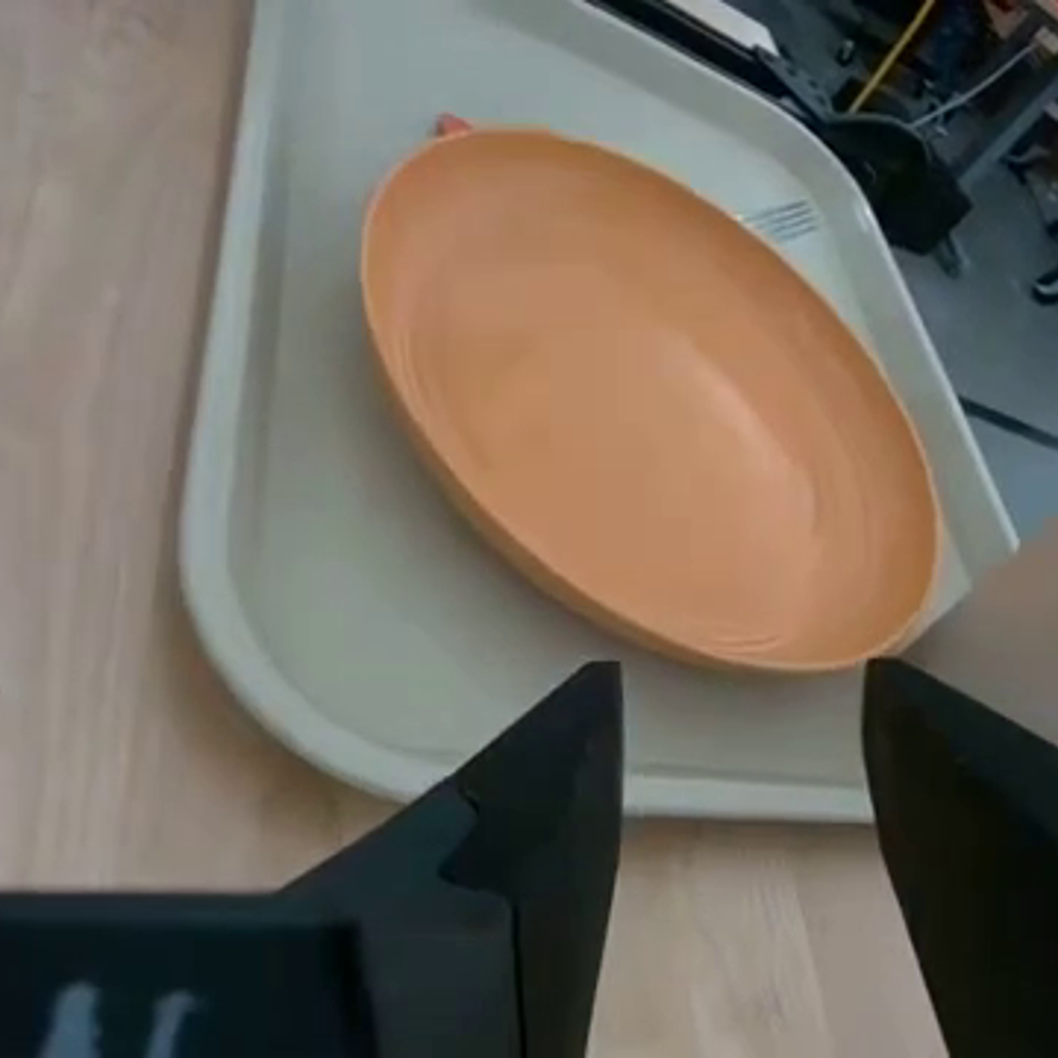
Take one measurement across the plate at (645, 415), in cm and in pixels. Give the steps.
Actual size ≈ 22.3 cm
Opposite edges: (395, 172), (894, 646)
Apparent size = √((894 - 395)² + (646 - 172)²) = 688 px
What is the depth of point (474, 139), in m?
0.33
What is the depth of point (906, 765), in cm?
9.0
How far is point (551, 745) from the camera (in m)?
0.08
